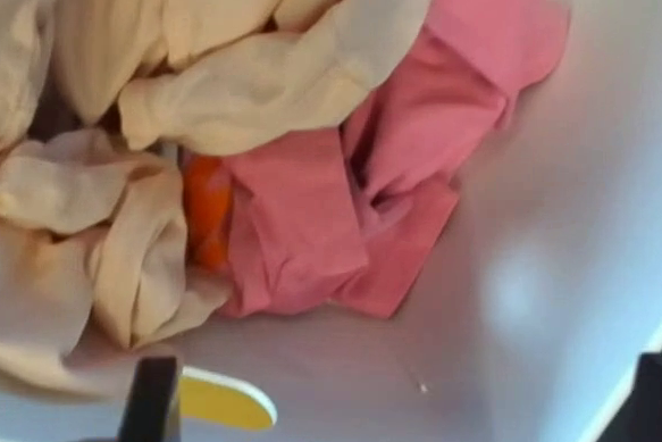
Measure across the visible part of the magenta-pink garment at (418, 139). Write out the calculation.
True size: about 17.8 cm
Edge pixels: (233, 285), (568, 23)
Size in pixels = sqrt((568 - 233)^2 + (285 - 23)^2) = 425 px
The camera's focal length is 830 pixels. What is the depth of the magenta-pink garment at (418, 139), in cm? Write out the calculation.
Depth = focal length * true size / size in pixels = 830 * 17.8 / 425 = 34.8 cm
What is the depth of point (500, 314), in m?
0.35
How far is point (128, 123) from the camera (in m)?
0.31
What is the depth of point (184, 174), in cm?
34.8
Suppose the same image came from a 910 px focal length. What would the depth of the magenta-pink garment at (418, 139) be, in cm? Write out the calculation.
Depth = focal length * true size / size in pixels = 910 * 17.8 / 425 = 38.1 cm
